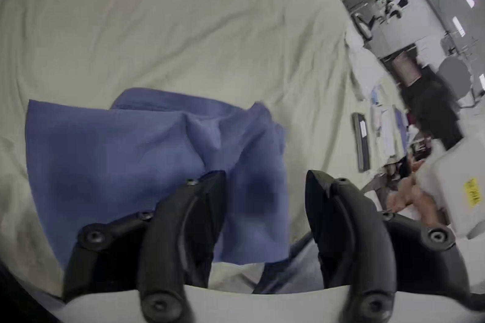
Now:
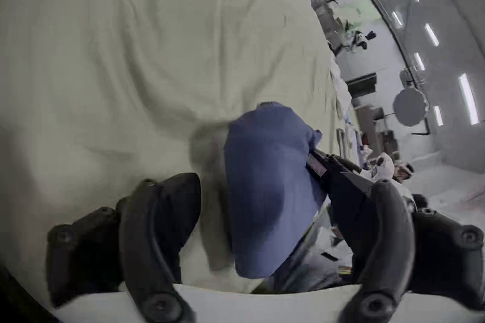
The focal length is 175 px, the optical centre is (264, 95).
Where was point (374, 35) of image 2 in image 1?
[406, 2]
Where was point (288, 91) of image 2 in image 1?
[226, 69]
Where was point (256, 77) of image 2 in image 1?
[147, 60]
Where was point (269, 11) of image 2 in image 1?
out of view
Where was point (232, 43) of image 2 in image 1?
[115, 30]
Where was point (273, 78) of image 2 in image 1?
[190, 55]
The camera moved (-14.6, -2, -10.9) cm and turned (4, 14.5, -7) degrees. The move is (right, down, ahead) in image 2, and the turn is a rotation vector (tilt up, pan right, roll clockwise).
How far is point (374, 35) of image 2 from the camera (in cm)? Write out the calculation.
Same point in image 1: (406, 2)
Lens distortion: too large to triangulate
Depth by eye ≈ 364.2 cm
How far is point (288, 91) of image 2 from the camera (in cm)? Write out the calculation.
Same point in image 1: (226, 69)
Lens distortion: small
With the camera's turn undone = (226, 69) rotated by (-4, -14.5, 7) degrees = (180, 72)
Disparity in x = 180 - 288 = -108 px
Pixels from centre = 180 - 264 = -84 px
Depth = (focal length · move right - pixels from centre · move ahead) / disparity = (175 · (-14.6) - (-84) · (-10.9)) / (-108) = (-2555 - 915.6) / (-108) = -3470.6 / (-108) = 32.1 cm
